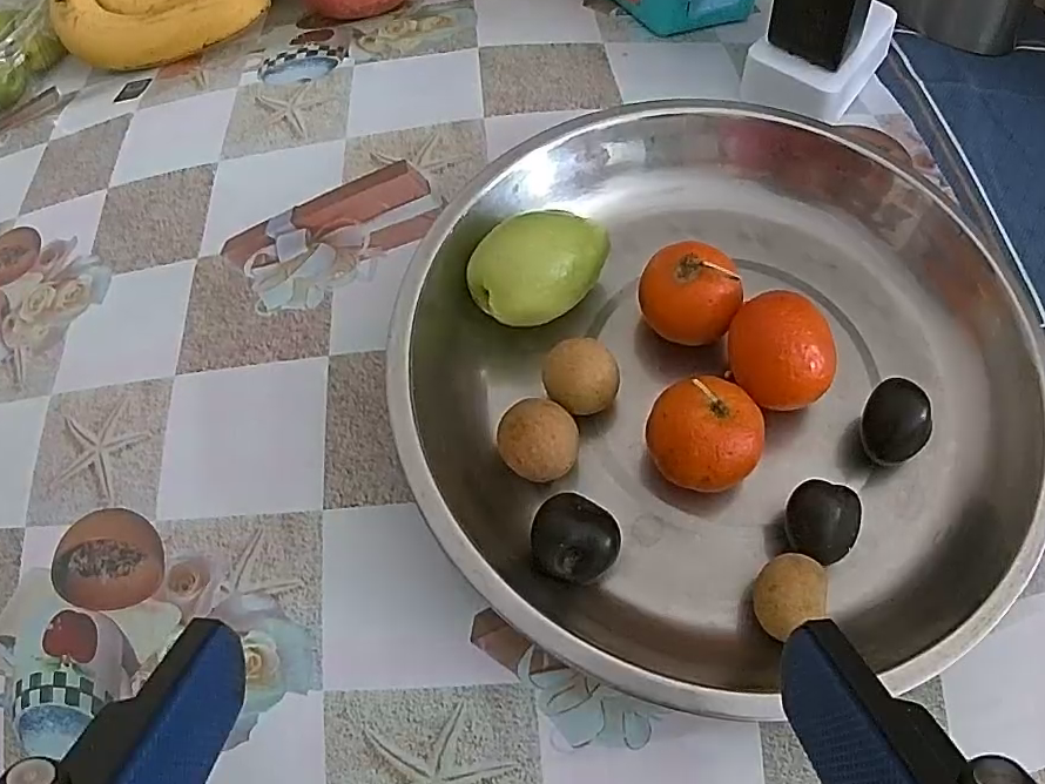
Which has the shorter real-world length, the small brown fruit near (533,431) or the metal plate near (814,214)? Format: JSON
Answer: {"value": "small brown fruit"}
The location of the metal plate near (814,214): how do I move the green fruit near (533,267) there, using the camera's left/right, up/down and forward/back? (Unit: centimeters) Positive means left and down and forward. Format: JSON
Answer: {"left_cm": -12.0, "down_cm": -3.6, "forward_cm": 3.5}
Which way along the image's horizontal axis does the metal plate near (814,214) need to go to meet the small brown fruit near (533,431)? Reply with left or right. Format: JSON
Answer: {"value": "left"}
